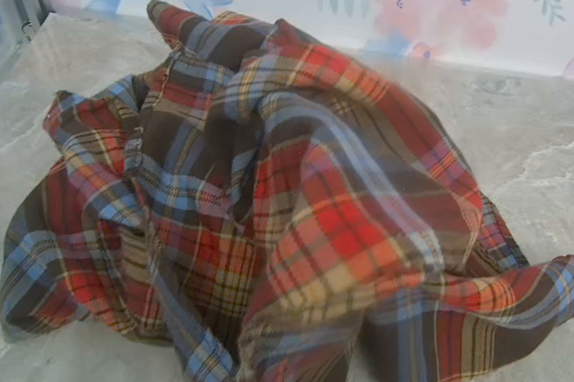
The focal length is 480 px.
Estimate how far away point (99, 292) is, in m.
0.276
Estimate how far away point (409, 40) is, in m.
0.536
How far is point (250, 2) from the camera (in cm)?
51.4
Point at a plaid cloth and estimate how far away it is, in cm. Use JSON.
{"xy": [261, 216], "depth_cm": 24.5}
